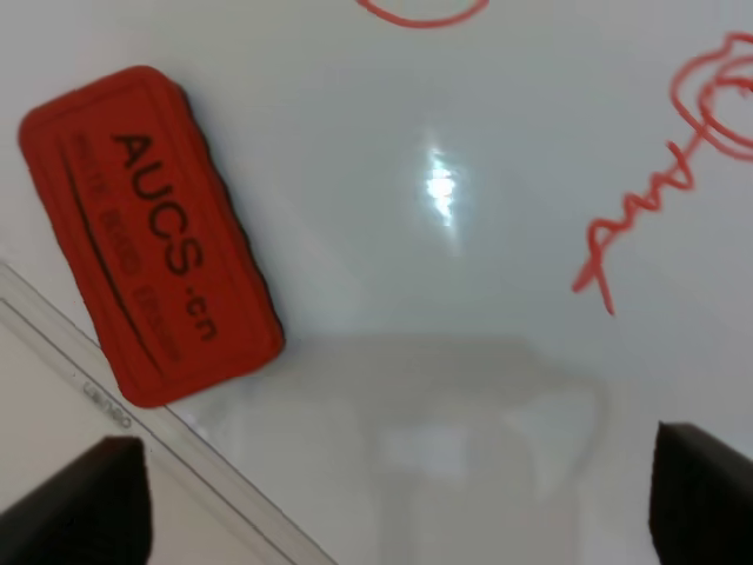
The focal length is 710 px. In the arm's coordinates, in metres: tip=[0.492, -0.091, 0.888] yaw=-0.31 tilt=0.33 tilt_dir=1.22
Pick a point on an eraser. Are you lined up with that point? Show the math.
Eraser: pixel (153, 240)
Going straight down, the gripper lands at: (366, 339)
Gap right in the image ≈ -0.071 m
Gap up in the image ≈ 0.036 m
Image right, in the arm's axes = (cos(yaw), sin(yaw)) = (cos(-0.31), sin(-0.31)) = (0.952, -0.305)
Image up, in the arm's axes = (-sin(yaw), cos(yaw)) = (0.305, 0.952)
Move = gap right × image right + gap up × image up = -0.071 × (0.952, -0.305) + 0.036 × (0.305, 0.952) = (-0.057, 0.056) m
Target = tip + move = (0.492, -0.091) + (-0.057, 0.056) = (0.435, -0.035) m
Distance to move = √((-0.057)² + 0.056²) = 0.080 m
Lined up (within 0.02 m)? 0.080 ≥ 0.02, so no
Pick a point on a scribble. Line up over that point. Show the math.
Scribble: pixel (725, 140)
Going straight down, the gripper lands at: (366, 339)
Gap right in the image ≈ 0.131 m
Gap up in the image ≈ 0.073 m
Image right, in the arm's axes = (cos(yaw), sin(yaw)) = (cos(-0.31), sin(-0.31)) = (0.952, -0.305)
Image up, in the arm's axes = (-sin(yaw), cos(yaw)) = (0.305, 0.952)
Move = gap right × image right + gap up × image up = 0.131 × (0.952, -0.305) + 0.073 × (0.305, 0.952) = (0.147, 0.030) m
Target = tip + move = (0.492, -0.091) + (0.147, 0.030) = (0.639, -0.061) m
Distance to move = √(0.147² + 0.030²) = 0.150 m
Lined up to begin with (within 0.02 m)? 0.150 ≥ 0.02, so no
